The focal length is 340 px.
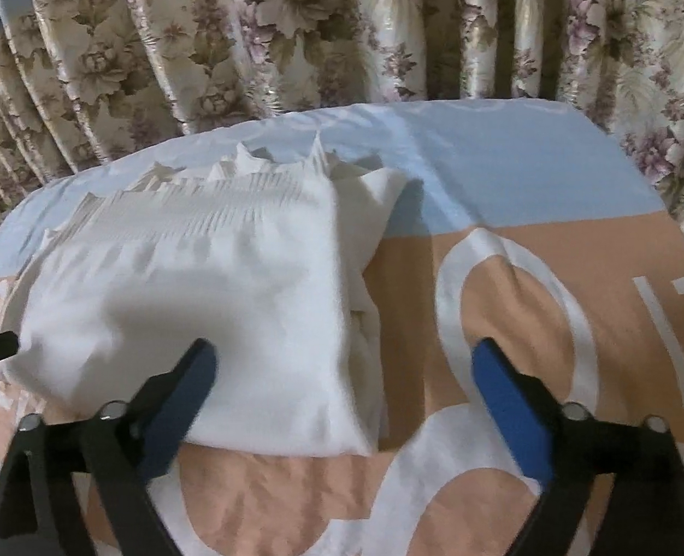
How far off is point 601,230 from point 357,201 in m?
0.204

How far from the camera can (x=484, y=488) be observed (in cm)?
13.4

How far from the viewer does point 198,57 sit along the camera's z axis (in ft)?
1.637

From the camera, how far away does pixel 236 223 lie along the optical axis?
10.10 inches

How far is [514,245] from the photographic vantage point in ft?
0.724

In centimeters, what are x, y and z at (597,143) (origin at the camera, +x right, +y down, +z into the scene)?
(29.9, -14.8, 28.5)

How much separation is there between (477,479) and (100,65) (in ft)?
2.744

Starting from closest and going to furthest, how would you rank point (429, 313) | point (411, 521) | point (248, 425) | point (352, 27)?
point (411, 521) < point (248, 425) < point (429, 313) < point (352, 27)

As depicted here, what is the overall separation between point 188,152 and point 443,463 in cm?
43.8

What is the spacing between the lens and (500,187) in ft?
0.850

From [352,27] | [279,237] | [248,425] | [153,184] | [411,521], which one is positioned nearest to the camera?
[411,521]

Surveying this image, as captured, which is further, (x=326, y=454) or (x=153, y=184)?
(x=153, y=184)

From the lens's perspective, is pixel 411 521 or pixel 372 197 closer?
pixel 411 521

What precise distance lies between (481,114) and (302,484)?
1.295ft

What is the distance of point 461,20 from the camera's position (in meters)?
0.388

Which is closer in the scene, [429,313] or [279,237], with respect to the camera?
[429,313]

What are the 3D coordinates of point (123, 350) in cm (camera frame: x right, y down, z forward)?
(-16.2, 5.8, 21.0)

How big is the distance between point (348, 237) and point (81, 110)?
679 millimetres

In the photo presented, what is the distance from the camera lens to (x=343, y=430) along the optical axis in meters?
0.154

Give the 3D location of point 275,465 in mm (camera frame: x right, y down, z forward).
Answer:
(-35, 101, 158)

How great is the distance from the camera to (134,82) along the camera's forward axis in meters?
0.542

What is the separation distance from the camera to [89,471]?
4.6 cm

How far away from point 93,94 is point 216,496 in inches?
28.94
